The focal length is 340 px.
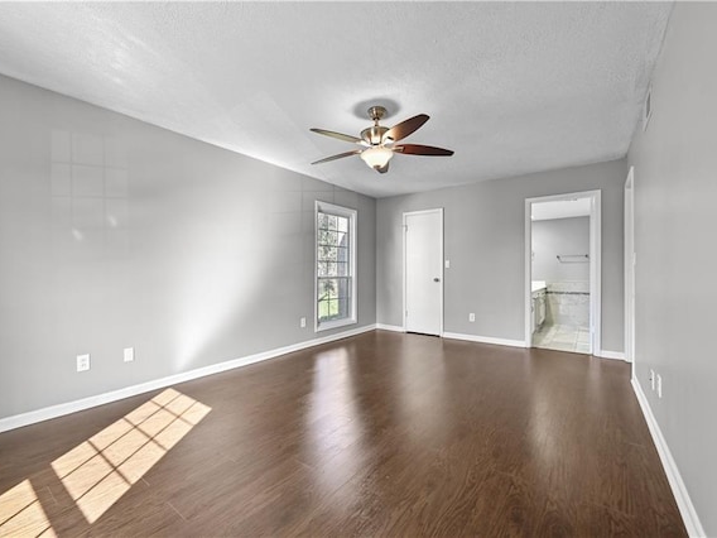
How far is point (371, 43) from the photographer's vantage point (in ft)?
6.88

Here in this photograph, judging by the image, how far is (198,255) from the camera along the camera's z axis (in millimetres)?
3605

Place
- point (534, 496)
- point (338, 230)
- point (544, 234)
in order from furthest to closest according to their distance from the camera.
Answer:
point (544, 234), point (338, 230), point (534, 496)

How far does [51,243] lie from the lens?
101 inches

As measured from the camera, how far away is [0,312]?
232cm

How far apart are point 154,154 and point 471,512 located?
3700 mm

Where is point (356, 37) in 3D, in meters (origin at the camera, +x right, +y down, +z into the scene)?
(-0.01, -1.37, 2.04)

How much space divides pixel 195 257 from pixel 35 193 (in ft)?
4.46

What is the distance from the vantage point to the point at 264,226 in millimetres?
4344

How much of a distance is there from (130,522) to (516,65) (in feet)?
11.1

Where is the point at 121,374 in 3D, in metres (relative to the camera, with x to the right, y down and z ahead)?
(-2.11, 0.94, 2.98)

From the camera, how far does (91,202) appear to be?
109 inches

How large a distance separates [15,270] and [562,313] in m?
8.46

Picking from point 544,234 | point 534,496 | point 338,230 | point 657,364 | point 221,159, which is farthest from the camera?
point 544,234

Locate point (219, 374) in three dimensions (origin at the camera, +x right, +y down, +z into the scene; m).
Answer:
(-1.52, 1.15, 3.68)

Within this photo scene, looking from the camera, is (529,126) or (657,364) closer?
(657,364)

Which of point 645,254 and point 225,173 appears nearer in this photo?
point 645,254

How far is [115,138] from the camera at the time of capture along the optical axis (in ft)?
9.64

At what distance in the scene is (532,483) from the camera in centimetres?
187

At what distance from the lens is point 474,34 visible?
2043mm

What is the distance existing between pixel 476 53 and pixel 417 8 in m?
0.60

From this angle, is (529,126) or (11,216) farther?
(529,126)

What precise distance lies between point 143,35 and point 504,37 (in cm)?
214
